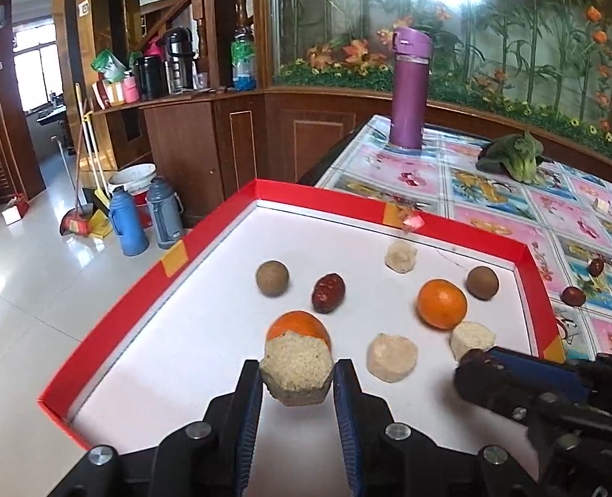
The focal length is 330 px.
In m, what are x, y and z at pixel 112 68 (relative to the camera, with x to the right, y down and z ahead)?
(-1.016, -1.016, 1.336)

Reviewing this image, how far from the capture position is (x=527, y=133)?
1.423 ft

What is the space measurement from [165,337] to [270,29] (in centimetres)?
150.5

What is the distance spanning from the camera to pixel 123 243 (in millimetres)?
1519

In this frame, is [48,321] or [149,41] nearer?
[48,321]

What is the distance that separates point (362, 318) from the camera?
0.202 meters

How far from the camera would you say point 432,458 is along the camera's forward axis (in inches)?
2.42

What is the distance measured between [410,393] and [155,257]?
5.278 ft

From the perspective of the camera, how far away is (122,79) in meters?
1.362

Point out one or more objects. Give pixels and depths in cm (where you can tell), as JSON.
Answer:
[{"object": "orange", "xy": [299, 325]}, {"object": "purple flask", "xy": [409, 88], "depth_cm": 50.1}, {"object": "red-rimmed white tray", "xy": [172, 264], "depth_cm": 21.5}, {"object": "hexagonal beige cake", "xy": [297, 370], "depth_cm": 10.9}, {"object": "green vegetable", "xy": [517, 157], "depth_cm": 44.9}, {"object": "red date", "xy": [329, 293], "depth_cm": 20.0}]

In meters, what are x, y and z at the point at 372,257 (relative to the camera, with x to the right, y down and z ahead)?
(0.053, 0.006, 0.258)

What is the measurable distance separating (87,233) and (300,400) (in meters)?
2.136

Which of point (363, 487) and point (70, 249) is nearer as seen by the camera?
point (363, 487)

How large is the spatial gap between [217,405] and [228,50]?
5.420 ft

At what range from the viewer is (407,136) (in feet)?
1.806

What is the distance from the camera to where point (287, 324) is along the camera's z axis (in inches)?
6.05

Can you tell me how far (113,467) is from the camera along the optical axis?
5.4 centimetres

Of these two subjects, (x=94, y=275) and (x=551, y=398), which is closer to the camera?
(x=551, y=398)
